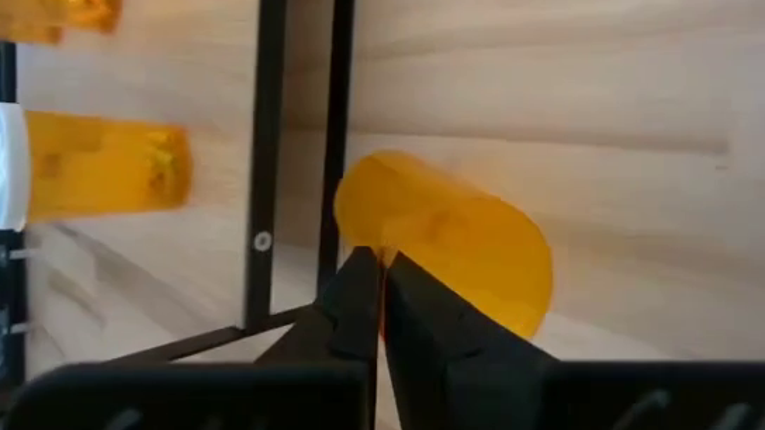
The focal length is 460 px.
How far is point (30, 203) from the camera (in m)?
0.154
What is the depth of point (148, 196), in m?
0.194
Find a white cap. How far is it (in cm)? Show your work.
Position in the image: (7, 146)
Edges: (7, 104), (7, 229)
Span in pixels = 229 - 104 = 125 px
Physical span ≈ 4.3 cm
Depth = focal length × physical span / span in pixels = 460 × 4.3 / 125 = 15.8 cm
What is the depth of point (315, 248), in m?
0.208
